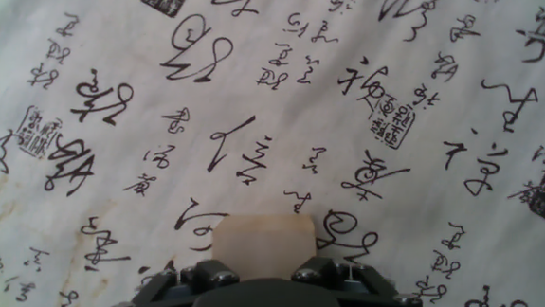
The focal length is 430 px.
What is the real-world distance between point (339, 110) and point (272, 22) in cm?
7.3

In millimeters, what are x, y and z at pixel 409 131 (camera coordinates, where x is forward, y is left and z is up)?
(278, -89, 14)

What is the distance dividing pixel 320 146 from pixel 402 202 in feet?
0.209

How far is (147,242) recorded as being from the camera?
28.4cm

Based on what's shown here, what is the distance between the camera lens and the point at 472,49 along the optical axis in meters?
0.277

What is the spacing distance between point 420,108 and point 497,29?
7.1 cm

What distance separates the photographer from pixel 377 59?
0.278 m

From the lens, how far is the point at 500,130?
10.88 inches

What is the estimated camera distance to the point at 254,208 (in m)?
0.281

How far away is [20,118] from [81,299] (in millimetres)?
127

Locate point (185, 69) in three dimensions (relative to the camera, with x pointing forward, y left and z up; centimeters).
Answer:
(28.2, 5.7, 5.5)

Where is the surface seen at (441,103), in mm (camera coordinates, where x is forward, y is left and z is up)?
(277, -109, 32)

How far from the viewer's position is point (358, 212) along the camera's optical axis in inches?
10.97

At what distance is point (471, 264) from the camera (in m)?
0.276

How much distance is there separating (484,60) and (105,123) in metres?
0.251

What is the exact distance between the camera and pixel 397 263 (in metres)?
0.278

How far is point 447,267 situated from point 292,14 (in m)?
0.192

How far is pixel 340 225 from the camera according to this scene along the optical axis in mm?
279
